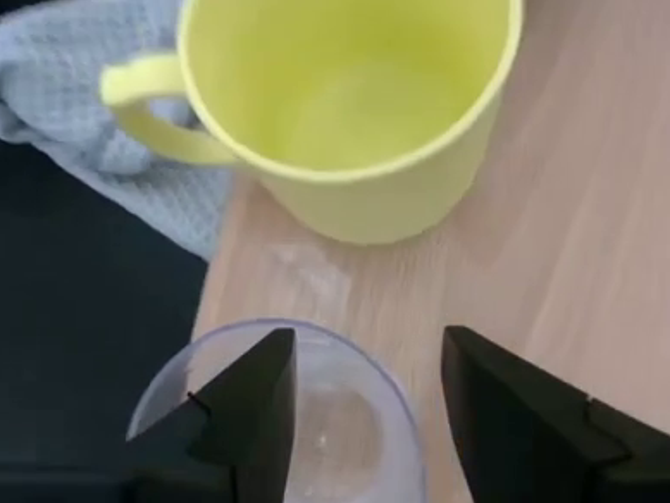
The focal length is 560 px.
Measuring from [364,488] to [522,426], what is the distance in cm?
13.9

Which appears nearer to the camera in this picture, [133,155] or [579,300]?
[579,300]

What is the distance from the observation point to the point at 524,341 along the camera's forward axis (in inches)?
7.78

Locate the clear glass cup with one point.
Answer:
(355, 450)

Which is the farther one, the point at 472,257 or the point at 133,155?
the point at 133,155

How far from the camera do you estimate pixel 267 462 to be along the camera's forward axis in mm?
75

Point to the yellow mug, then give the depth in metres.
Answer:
[355,80], 0.218 metres

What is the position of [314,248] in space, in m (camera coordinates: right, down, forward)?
(-0.008, -0.001, 0.217)

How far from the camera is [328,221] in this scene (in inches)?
7.01

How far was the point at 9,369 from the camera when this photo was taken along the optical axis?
0.908 ft

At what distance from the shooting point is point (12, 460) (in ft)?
0.88

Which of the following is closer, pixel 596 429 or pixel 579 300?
pixel 596 429

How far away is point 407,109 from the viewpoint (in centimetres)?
21.3

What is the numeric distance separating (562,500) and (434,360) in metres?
0.14

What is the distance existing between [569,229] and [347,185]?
0.11 metres

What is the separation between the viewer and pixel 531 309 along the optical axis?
19.9cm

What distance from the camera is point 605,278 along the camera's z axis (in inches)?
7.75

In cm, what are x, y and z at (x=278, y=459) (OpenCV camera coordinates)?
(-0.8, 3.1, 8.2)

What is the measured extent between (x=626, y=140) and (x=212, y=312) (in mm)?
167
